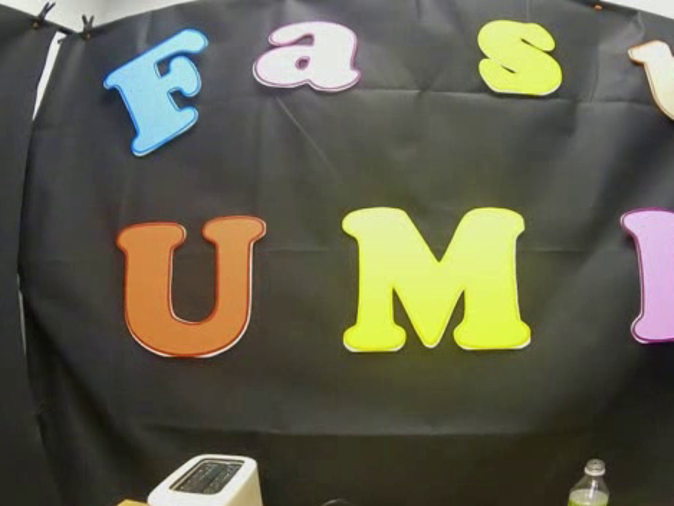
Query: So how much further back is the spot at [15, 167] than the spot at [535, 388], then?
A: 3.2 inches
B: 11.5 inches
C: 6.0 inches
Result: C: 6.0 inches
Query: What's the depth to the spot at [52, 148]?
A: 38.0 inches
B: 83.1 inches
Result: A: 38.0 inches
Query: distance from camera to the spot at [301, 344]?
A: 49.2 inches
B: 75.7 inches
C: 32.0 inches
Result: C: 32.0 inches
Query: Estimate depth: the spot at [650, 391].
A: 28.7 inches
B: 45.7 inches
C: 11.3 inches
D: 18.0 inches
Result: A: 28.7 inches
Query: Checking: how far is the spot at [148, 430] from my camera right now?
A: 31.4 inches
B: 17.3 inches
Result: A: 31.4 inches
